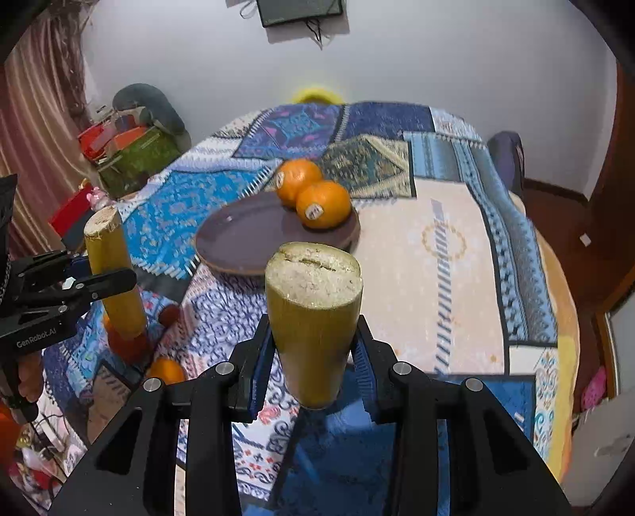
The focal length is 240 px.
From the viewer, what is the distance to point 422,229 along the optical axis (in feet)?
0.849

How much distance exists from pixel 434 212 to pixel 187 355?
31.8 cm

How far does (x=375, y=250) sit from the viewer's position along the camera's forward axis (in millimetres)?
251

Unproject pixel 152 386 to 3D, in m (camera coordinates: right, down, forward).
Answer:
(-0.053, 0.041, 0.062)

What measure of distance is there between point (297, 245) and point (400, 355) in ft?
0.466

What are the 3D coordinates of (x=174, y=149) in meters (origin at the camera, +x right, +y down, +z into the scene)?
(-0.934, -0.780, 1.378)

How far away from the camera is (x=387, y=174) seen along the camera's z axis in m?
0.359

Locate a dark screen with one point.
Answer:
(300, 10)

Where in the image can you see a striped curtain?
(43,118)

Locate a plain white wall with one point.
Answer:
(436, 59)

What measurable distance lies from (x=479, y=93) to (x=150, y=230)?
1.488 metres

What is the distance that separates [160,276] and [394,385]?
0.304 metres

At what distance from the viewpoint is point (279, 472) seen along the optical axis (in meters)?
0.131

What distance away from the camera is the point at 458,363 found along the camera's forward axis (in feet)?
0.539

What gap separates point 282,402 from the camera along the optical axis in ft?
0.548

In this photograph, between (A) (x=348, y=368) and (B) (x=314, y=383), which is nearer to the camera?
(B) (x=314, y=383)

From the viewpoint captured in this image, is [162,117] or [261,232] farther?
[162,117]

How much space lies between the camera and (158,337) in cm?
22.2

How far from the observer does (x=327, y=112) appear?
52.1 centimetres

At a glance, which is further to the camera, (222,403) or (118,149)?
(118,149)
